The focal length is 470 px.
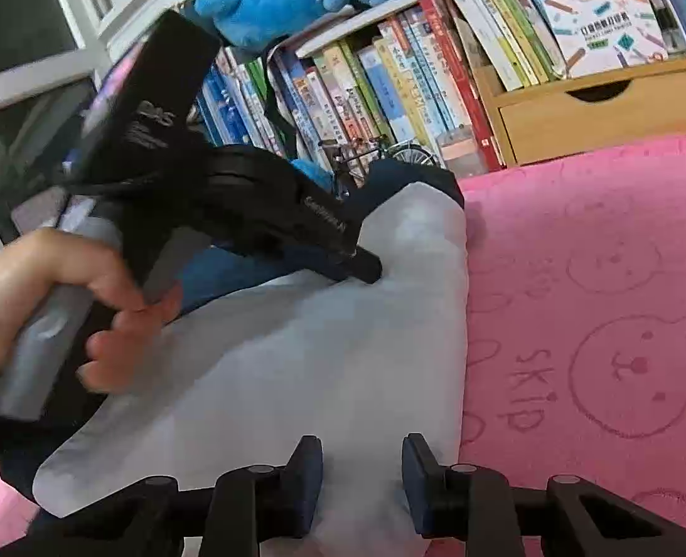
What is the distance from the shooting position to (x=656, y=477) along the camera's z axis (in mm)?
116

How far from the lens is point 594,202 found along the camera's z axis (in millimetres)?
334

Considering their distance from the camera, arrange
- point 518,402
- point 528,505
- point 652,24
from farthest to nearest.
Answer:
1. point 652,24
2. point 518,402
3. point 528,505

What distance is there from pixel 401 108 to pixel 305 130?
0.424 ft

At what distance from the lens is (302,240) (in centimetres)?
22.1

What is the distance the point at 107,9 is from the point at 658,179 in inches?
43.57

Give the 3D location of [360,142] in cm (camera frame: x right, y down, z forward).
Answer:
(2.2, -17.9, 60.1)

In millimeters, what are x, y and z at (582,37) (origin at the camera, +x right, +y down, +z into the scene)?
(238, -258, 395)

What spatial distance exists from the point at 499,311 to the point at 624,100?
323 millimetres

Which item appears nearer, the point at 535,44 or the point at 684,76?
the point at 684,76

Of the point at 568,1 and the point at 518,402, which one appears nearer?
the point at 518,402

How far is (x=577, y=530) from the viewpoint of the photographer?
0.06 metres

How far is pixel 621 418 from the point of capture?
0.15 m

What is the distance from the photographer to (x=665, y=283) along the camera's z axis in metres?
0.20

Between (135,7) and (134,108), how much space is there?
883 millimetres

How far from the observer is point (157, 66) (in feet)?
0.60

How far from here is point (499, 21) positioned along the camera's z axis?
1.593 ft
